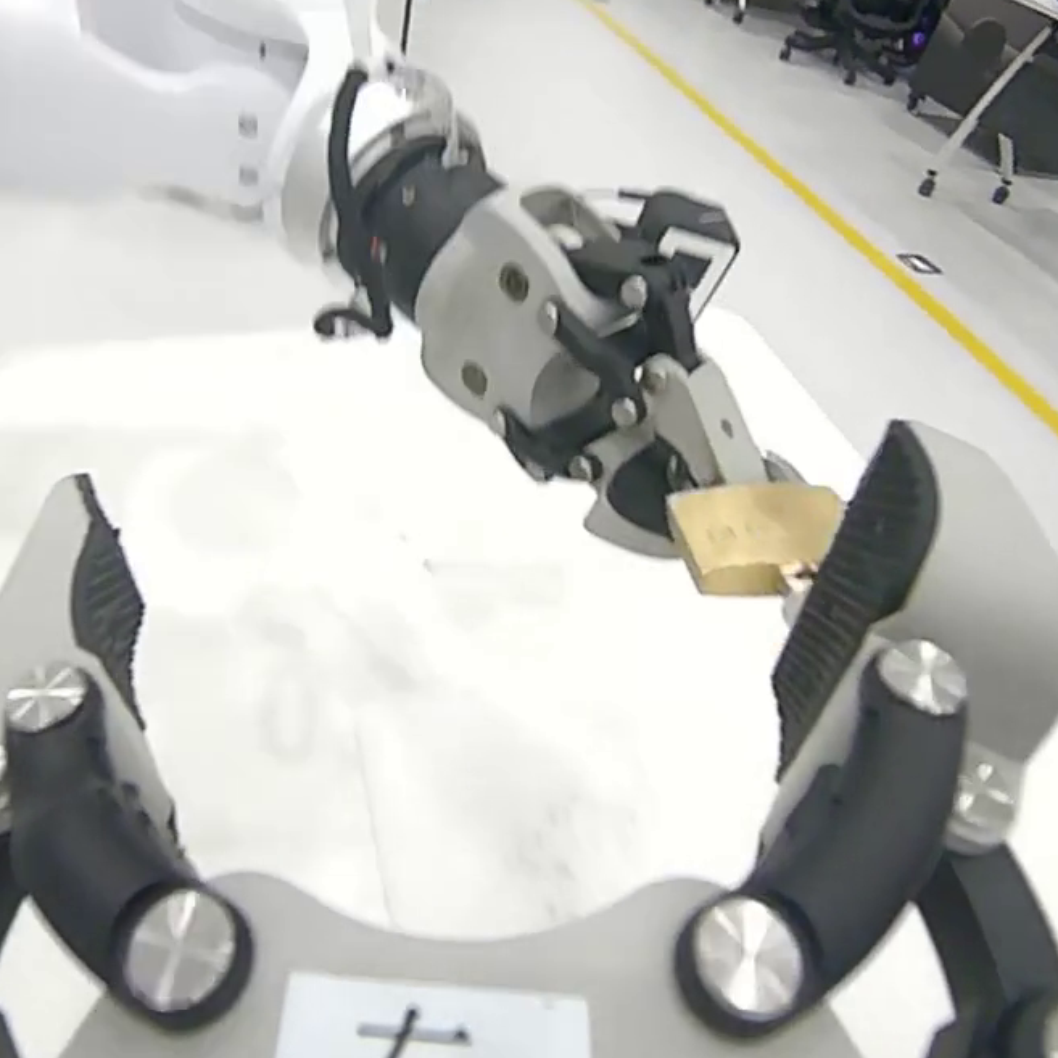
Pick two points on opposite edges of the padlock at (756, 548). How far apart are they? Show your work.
Real size: about 3.0 cm
Opposite edges: (756, 483), (756, 596)
Size in the image = 596 - 483 = 113 px
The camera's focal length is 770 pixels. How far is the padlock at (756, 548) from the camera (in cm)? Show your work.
Depth = focal length * real size / size in the image = 770 * 3.0 / 113 = 20.4 cm
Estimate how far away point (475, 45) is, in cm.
343.9
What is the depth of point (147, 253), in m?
1.860
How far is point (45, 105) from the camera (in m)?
0.260
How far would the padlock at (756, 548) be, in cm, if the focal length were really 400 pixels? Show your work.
Depth = focal length * real size / size in the image = 400 * 3.0 / 113 = 10.6 cm
